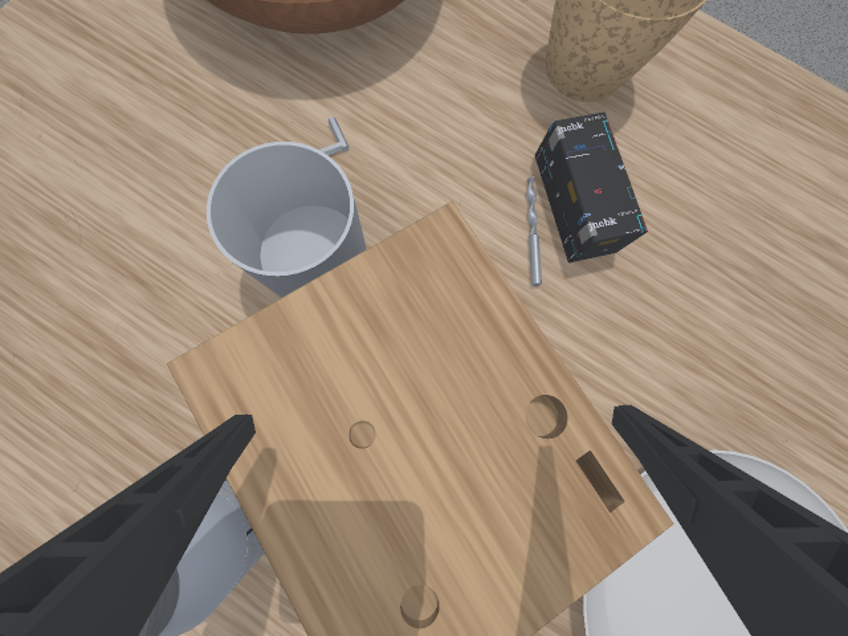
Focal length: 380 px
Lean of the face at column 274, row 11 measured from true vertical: 8°
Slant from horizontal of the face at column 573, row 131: 0°
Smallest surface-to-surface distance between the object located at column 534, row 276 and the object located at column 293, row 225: 10 cm
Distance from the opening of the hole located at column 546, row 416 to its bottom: 1 cm
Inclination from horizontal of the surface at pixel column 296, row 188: 89°
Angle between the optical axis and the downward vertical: 11°
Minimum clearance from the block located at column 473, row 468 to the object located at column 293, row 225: 1 cm
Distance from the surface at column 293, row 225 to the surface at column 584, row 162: 17 cm
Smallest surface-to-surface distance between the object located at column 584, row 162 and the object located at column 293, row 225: 12 cm
